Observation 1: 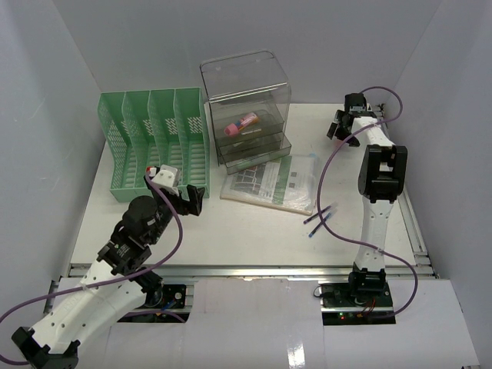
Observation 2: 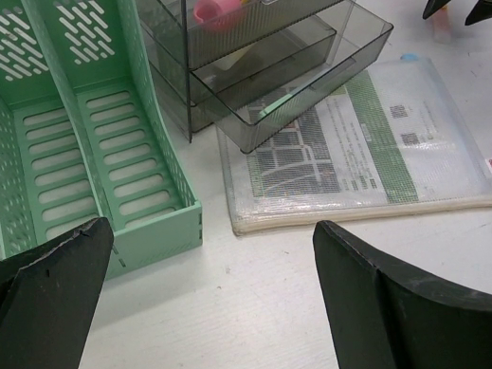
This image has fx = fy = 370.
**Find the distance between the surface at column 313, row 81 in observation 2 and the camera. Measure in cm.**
39.4 centimetres

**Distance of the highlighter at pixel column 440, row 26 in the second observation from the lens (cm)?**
62.5 centimetres

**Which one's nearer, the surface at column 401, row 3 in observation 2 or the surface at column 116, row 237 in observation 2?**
the surface at column 116, row 237 in observation 2

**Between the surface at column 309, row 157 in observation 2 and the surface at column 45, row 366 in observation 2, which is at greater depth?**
the surface at column 309, row 157 in observation 2

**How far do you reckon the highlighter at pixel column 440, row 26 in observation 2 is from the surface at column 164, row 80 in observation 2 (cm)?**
47.6 centimetres

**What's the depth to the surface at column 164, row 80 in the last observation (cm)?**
43.8 centimetres

